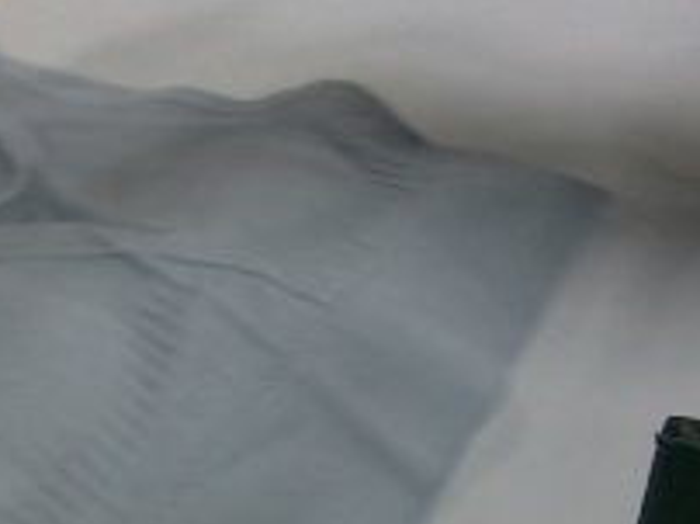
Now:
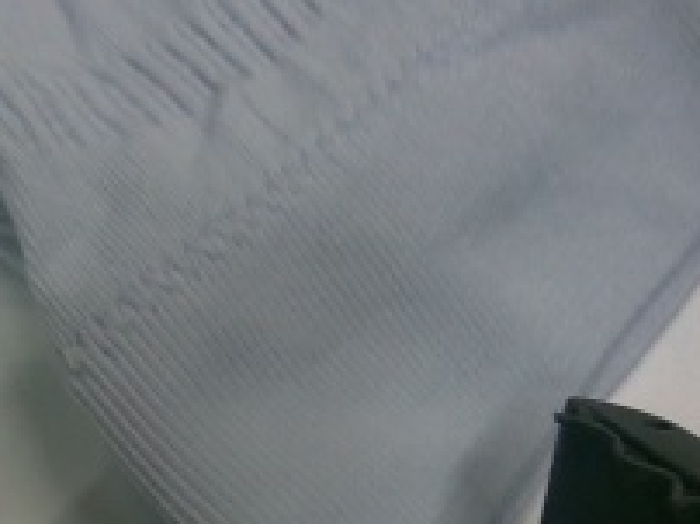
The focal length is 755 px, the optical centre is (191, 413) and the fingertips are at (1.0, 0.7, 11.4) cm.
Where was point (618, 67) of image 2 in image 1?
[308, 462]
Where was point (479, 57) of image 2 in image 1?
[220, 476]
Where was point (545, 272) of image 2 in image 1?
out of view
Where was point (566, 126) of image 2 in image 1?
[280, 506]
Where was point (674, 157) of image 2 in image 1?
[356, 508]
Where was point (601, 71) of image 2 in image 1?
[298, 467]
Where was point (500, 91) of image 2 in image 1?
[236, 494]
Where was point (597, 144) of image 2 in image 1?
[302, 511]
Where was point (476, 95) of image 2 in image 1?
[221, 501]
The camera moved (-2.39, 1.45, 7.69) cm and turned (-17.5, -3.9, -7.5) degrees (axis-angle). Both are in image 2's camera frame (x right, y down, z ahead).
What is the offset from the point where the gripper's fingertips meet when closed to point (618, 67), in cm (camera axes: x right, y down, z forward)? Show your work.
Match in image 1: (308, 462)
Lens distortion: small
With the camera's turn undone = (308, 462) rotated by (17.5, 3.9, 7.5) degrees = (373, 247)
Disparity in x = 373 - 618 = -245 px
Pixels from centre = 373 - 191 = 182 px
Depth = (focal length × move right - pixels from centre × move ahead) / disparity = (755 × (-2.39) - 182 × 7.69) / (-245) = (-1804.45 - 1399.58) / (-245) = -3204.03 / (-245) = 13.1 cm
Right of the camera = (x - centre x) × depth / focal length = (618 - 191) × 13.1 / 755 = 7.4 cm
Down from the camera = (y - centre y) × depth / focal length = (67 - 413) × 13.1 / 755 = -6.0 cm
Offset = (right, down, depth) - fingertips = (7.4, -6.0, 13.1) - (1.0, 0.7, 11.4) = (6.4, -6.7, 1.7) cm
Would the fingertips close on that exact spot? no
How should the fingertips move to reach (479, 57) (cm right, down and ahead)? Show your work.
Match in image 1: (220, 476)
Lens distortion: small
With the camera's turn undone = (220, 476) rotated by (17.5, 3.9, 7.5) degrees = (280, 250)
Disparity in x = 280 - 479 = -199 px
Pixels from centre = 280 - 191 = 89 px
Depth = (focal length × move right - pixels from centre × move ahead) / disparity = (755 × (-2.39) - 89 × 7.69) / (-199) = (-1804.45 - 684.41) / (-199) = -2488.86 / (-199) = 12.5 cm
Right of the camera = (x - centre x) × depth / focal length = (479 - 191) × 12.5 / 755 = 4.8 cm
Down from the camera = (y - centre y) × depth / focal length = (57 - 413) × 12.5 / 755 = -5.9 cm
Offset = (right, down, depth) - fingertips = (4.8, -5.9, 12.5) - (1.0, 0.7, 11.4) = (3.8, -6.6, 1.1) cm
Would the fingertips close on that exact spot? no
